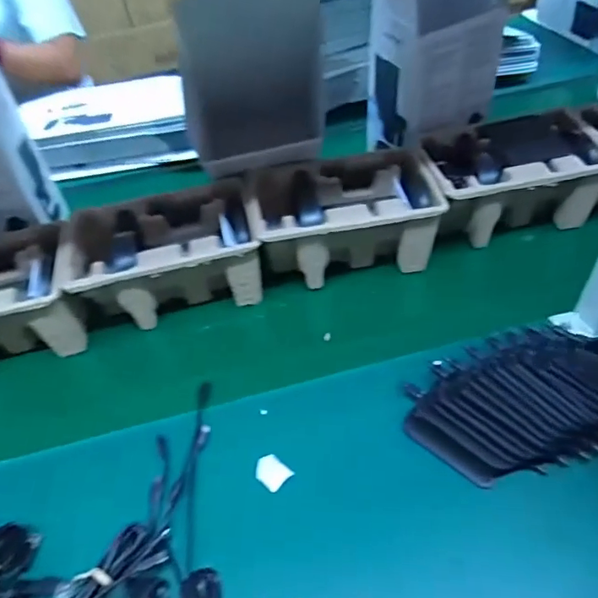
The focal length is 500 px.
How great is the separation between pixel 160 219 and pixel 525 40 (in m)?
0.794

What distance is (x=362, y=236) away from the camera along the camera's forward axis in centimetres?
62.6

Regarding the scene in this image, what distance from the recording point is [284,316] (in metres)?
0.645

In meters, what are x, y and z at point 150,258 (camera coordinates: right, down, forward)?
(-0.170, -0.047, 0.569)

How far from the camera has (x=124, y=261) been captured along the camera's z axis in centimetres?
58.2

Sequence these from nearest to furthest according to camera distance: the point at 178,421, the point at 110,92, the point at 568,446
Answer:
1. the point at 568,446
2. the point at 178,421
3. the point at 110,92

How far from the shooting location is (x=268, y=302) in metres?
0.649

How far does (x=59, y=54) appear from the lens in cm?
108.7

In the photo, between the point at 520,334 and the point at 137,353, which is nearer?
the point at 520,334

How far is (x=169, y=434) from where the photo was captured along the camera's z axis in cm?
51.3

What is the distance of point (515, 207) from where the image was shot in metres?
0.684

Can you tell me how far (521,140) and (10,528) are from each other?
71.7cm

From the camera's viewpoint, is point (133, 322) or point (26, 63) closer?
point (133, 322)

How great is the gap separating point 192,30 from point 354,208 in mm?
246

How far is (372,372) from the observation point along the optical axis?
1.799 ft

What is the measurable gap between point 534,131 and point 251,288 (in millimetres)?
425

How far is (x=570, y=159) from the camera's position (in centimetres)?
61.1

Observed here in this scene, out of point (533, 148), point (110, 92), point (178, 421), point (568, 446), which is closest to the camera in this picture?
point (568, 446)

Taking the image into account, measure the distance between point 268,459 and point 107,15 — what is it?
175.9cm

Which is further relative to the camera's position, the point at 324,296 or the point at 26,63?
the point at 26,63

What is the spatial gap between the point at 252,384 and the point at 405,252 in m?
0.256

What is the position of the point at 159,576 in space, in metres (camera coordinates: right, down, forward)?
(-0.118, 0.235, 0.422)

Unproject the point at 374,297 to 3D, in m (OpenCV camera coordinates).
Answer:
(0.098, -0.002, 0.643)
